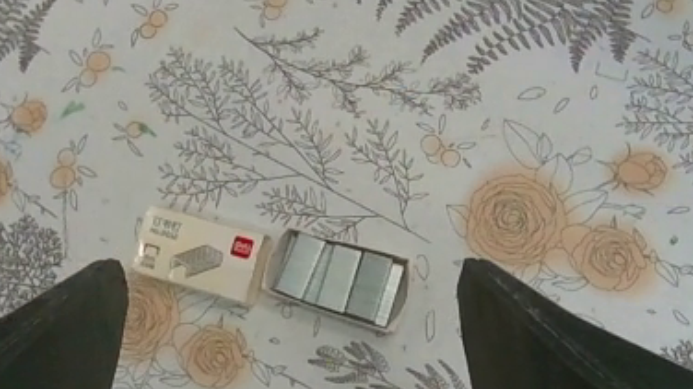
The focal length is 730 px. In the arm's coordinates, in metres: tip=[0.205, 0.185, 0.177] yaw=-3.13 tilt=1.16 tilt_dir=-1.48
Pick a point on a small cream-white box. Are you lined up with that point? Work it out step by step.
Small cream-white box: pixel (212, 257)
Where the gripper would land if it went straight down: (363, 331)
Error right in the image ~ -0.063 m
Error up in the image ~ 0.031 m
Image right, in the arm's axes = (cos(yaw), sin(yaw)) = (cos(-3.13), sin(-3.13)) = (-1.000, -0.012)
Image up, in the arm's axes = (-sin(yaw), cos(yaw)) = (0.012, -1.000)
Move = error right * image right + error up * image up = -0.063 * (-1.000, -0.012) + 0.031 * (0.012, -1.000) = (0.063, -0.030) m
Target = tip + move = (0.205, 0.185) + (0.063, -0.030) = (0.268, 0.155) m
Length of the move = sqrt(0.063**2 + (-0.030)**2) = 0.070 m
Lined up (within 0.02 m)? 0.070 >= 0.02, so no
